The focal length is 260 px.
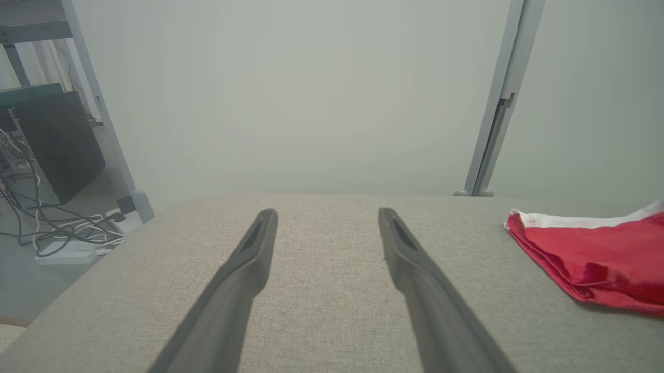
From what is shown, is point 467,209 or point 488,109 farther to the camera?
point 488,109

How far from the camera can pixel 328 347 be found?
0.644ft

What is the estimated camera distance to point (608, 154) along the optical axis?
2.101 ft

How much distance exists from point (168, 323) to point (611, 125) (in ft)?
3.17

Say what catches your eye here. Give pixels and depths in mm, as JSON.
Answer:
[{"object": "garment", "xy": [596, 254], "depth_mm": 254}]

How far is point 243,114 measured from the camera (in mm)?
617

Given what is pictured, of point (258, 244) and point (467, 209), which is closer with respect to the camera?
point (258, 244)

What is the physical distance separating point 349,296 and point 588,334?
7.71 inches

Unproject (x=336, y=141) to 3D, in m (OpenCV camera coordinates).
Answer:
(0.016, -0.098, 0.647)

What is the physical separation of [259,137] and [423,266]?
621 mm

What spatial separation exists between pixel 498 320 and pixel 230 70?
0.62 metres

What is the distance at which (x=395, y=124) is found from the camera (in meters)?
0.62

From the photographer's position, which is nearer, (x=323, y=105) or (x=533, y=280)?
(x=533, y=280)

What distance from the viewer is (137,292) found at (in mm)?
252

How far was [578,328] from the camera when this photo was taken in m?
0.20

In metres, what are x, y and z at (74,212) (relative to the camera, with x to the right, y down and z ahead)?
(-1.114, 0.141, 1.078)

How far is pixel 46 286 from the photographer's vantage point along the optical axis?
753 millimetres

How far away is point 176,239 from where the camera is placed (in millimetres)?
333
